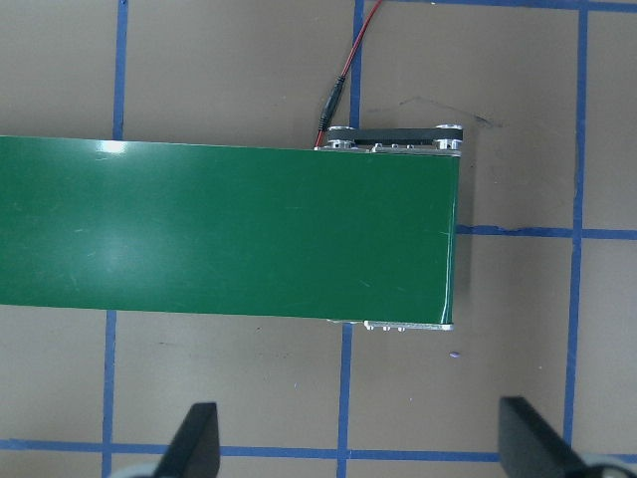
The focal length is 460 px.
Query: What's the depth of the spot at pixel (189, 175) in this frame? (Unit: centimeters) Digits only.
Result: 40.5
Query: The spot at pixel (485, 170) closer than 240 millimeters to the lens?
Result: no
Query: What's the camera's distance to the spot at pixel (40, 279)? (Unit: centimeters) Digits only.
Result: 40.2
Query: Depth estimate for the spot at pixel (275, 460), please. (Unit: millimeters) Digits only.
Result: 479
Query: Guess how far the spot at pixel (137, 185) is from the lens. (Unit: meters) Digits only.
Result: 0.404
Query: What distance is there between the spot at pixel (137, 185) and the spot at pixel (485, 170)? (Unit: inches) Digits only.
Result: 13.4
